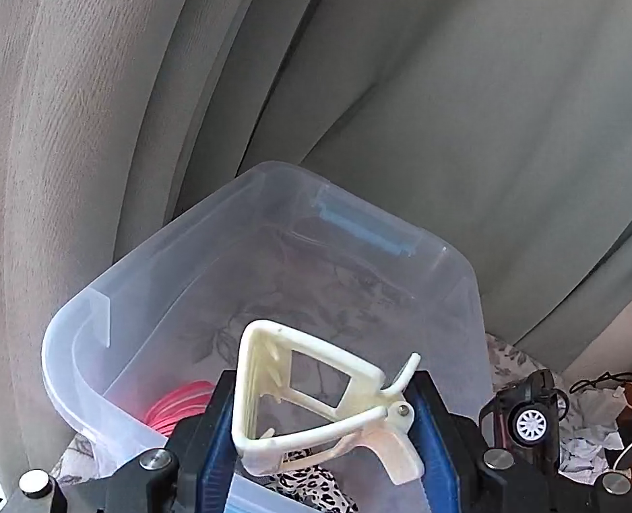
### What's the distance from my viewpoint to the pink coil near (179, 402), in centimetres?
24.9 cm

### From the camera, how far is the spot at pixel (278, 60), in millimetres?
416 mm

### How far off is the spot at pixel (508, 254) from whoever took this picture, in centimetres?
50.2 cm

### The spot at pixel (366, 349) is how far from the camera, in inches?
18.0 in

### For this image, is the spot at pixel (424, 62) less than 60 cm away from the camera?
yep

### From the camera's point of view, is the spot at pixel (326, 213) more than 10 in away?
yep

